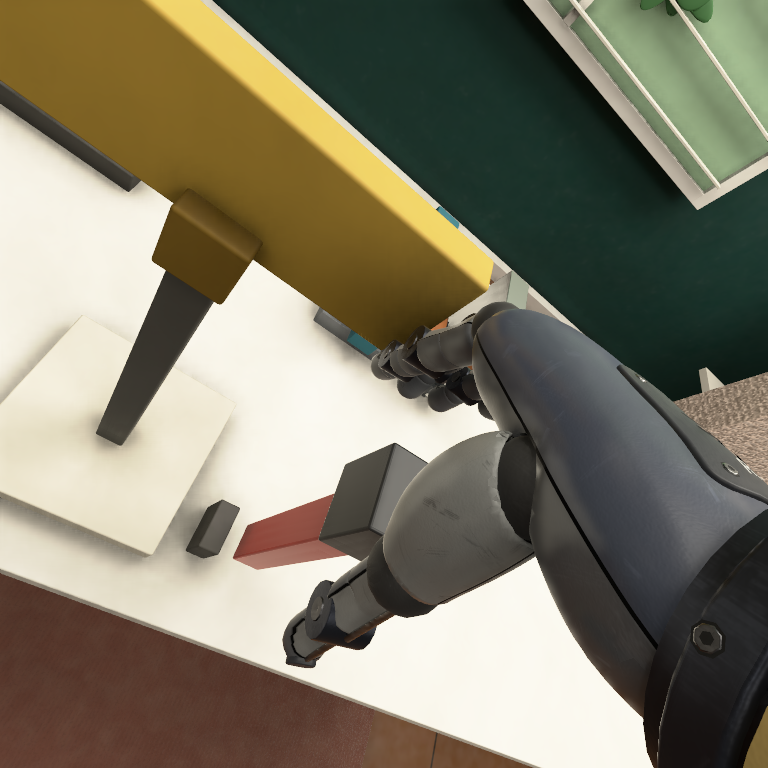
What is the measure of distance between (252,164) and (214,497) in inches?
16.85

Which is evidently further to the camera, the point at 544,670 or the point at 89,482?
the point at 544,670

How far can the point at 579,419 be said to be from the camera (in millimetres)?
90

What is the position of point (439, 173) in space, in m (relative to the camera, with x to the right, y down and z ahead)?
(0.261, -0.992, 2.217)

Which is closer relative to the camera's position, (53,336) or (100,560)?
(100,560)

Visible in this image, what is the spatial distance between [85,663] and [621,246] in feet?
8.237

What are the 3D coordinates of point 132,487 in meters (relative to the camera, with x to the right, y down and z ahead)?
(-0.242, 0.100, 0.453)

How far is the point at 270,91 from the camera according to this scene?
6.22 inches

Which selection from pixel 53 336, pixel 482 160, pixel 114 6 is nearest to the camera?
pixel 114 6

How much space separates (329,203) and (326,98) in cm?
226.5

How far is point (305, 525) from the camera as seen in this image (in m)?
0.359

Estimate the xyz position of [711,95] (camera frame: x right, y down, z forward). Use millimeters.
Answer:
(1128, -993, 1621)

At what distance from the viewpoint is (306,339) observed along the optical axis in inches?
26.49

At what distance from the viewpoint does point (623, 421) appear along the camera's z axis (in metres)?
0.086

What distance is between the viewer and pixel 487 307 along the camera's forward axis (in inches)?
5.59

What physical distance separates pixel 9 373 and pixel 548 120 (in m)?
2.082

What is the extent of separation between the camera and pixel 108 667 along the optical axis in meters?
1.028

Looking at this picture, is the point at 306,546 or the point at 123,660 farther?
the point at 123,660

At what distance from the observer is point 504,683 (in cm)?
65.9

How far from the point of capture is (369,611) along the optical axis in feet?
0.427

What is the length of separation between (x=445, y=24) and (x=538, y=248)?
3.487ft

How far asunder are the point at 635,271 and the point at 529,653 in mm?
2160

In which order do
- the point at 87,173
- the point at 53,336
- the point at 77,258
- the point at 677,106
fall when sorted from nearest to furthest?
1. the point at 53,336
2. the point at 77,258
3. the point at 87,173
4. the point at 677,106
